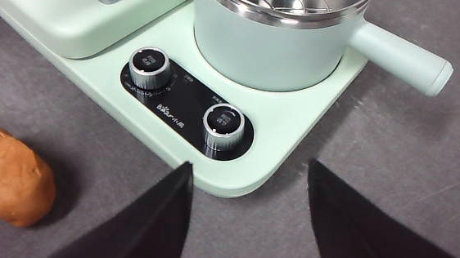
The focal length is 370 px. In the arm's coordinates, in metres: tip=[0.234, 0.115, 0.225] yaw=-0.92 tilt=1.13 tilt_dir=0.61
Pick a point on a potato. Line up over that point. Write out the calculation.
Potato: at (18, 179)
Where the gripper would land: below the picture
Offset right in the picture ≈ -0.155 m
Offset up in the picture ≈ 0.070 m
Picture right, in the arm's axes = (cos(yaw), sin(yaw)) = (cos(-0.92), sin(-0.92)) = (0.606, -0.796)
Picture up, in the arm's axes = (-sin(yaw), cos(yaw)) = (0.796, 0.606)
Move = offset right × picture right + offset up × picture up = -0.155 × (0.606, -0.796) + 0.070 × (0.796, 0.606) = (-0.038, 0.166) m
Goal = tip + move = (0.234, 0.115) + (-0.038, 0.166) = (0.196, 0.281) m
Distance to move = √((-0.038)² + 0.166²) = 0.170 m
Lined up before moving (within 0.02 m)? 0.170 ≥ 0.02, so no
